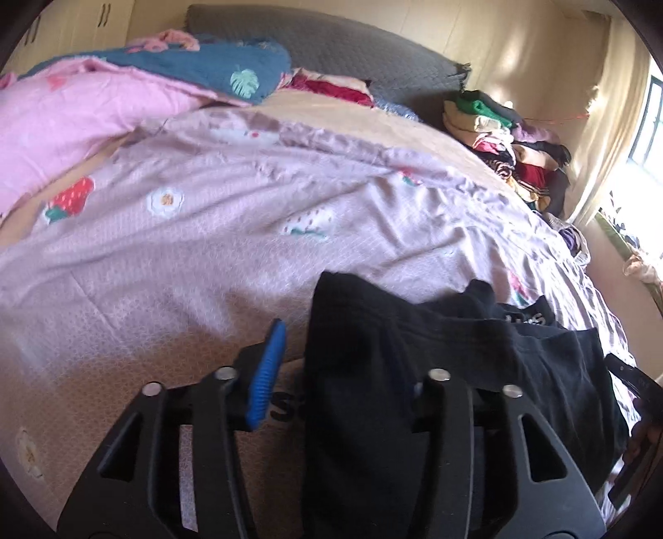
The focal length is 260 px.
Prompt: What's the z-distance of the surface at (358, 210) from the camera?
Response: around 27.2 cm

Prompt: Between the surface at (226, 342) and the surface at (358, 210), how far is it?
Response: around 19.5 cm

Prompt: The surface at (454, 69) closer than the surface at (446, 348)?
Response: no

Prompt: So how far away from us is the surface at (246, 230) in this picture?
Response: around 20.1 cm

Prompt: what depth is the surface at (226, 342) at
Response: around 13.2 cm

